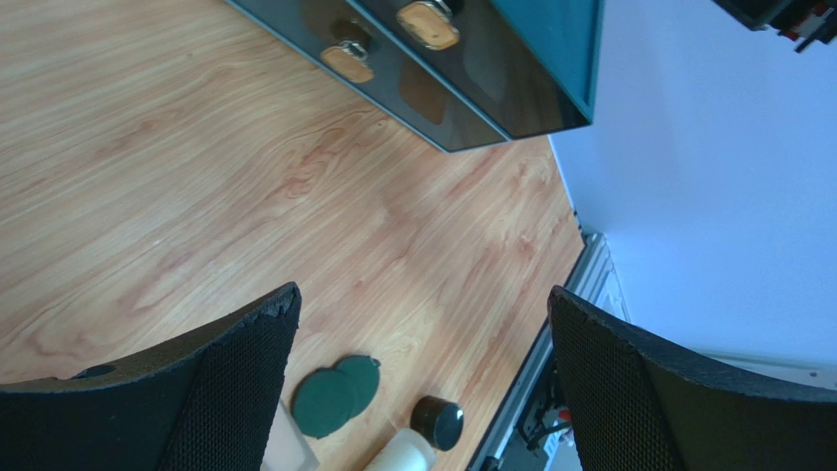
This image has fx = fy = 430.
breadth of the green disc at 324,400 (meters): 0.051
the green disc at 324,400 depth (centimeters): 32.9
